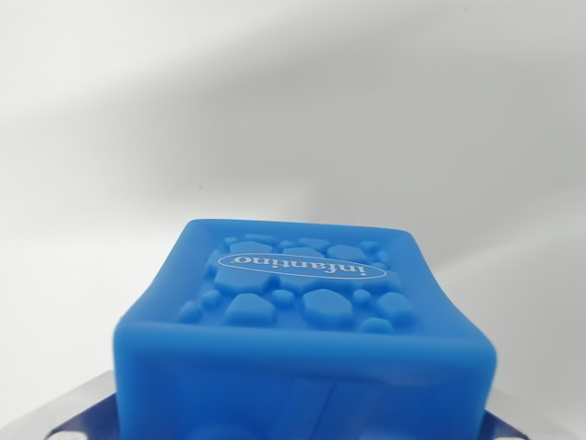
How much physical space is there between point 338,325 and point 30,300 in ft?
0.512

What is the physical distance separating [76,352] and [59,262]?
3.9 cm

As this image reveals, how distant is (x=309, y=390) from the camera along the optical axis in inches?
2.83

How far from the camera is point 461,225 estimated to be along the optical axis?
0.172m

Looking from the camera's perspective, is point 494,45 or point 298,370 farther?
point 494,45

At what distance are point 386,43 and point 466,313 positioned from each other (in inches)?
4.15

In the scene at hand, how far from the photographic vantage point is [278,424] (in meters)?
0.074

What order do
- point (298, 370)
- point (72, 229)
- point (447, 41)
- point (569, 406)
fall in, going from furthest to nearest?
point (569, 406), point (72, 229), point (447, 41), point (298, 370)

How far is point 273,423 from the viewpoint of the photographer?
0.244 ft

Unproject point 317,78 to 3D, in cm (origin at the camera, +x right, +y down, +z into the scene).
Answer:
(0.6, -4.8, 15.7)

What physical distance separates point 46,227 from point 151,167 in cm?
4.7

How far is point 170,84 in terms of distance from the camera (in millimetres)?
158

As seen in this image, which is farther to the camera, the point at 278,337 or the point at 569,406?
the point at 569,406

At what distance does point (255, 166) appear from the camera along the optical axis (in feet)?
0.545

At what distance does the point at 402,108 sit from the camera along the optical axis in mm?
159

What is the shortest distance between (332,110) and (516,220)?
7.9 cm

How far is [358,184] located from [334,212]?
0.013m

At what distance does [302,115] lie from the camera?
6.31 inches

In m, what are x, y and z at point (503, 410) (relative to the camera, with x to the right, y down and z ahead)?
(0.038, 0.035, 0.087)

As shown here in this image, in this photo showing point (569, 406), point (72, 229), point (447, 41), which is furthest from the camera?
point (569, 406)

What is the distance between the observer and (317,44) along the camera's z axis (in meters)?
0.153

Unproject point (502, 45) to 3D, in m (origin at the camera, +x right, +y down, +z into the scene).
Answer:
(0.066, -0.058, 0.153)

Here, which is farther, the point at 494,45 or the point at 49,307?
the point at 49,307
